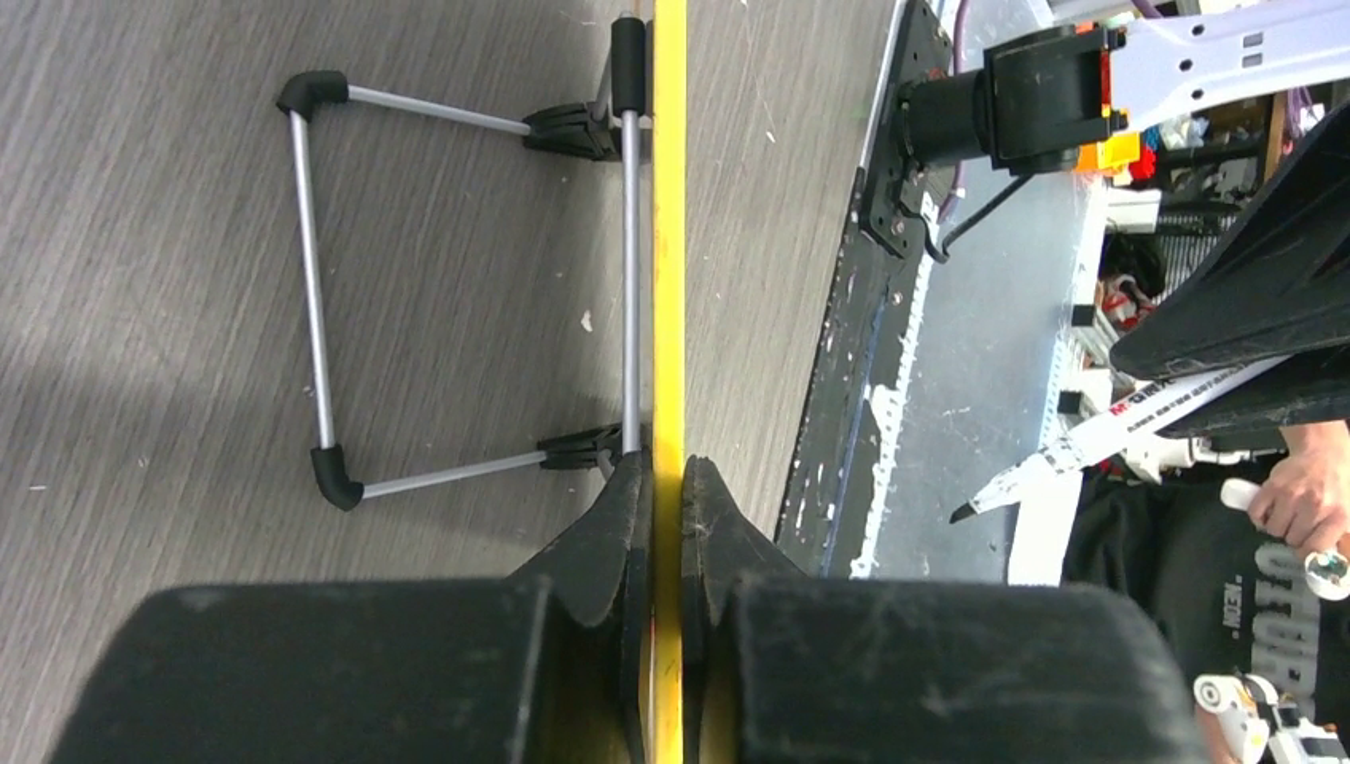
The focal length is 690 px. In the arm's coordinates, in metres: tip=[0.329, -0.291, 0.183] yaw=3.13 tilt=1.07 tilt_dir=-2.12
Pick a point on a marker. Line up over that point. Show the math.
Marker: pixel (1169, 398)
Where the gripper would land: (378, 424)
Error right in the image ≈ 0.094 m
Error up in the image ≈ 0.015 m
Image right, in the arm's axes = (cos(yaw), sin(yaw)) = (cos(3.13), sin(3.13)) = (-1.000, 0.012)
Image up, in the arm's axes = (-sin(yaw), cos(yaw)) = (-0.012, -1.000)
Move = error right × image right + error up × image up = 0.094 × (-1.000, 0.012) + 0.015 × (-0.012, -1.000) = (-0.094, -0.014) m
Goal = tip + move = (0.329, -0.291) + (-0.094, -0.014) = (0.235, -0.305) m
Length of the move = √((-0.094)² + (-0.014)²) = 0.095 m
Lined up before the move (within 0.02 m)? 0.095 ≥ 0.02, so no
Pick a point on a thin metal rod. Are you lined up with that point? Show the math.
Thin metal rod: pixel (373, 96)
Where the gripper would land: (378, 424)
Error right in the image ≈ -0.004 m
Error up in the image ≈ 0.126 m
Image right, in the arm's axes = (cos(yaw), sin(yaw)) = (cos(3.13), sin(3.13)) = (-1.000, 0.012)
Image up, in the arm's axes = (-sin(yaw), cos(yaw)) = (-0.012, -1.000)
Move = error right × image right + error up × image up = -0.004 × (-1.000, 0.012) + 0.126 × (-0.012, -1.000) = (0.002, -0.126) m
Goal = tip + move = (0.329, -0.291) + (0.002, -0.126) = (0.331, -0.417) m
Length of the move = √(0.002² + (-0.126)²) = 0.126 m
Lined up (within 0.02 m)? 0.126 ≥ 0.02, so no
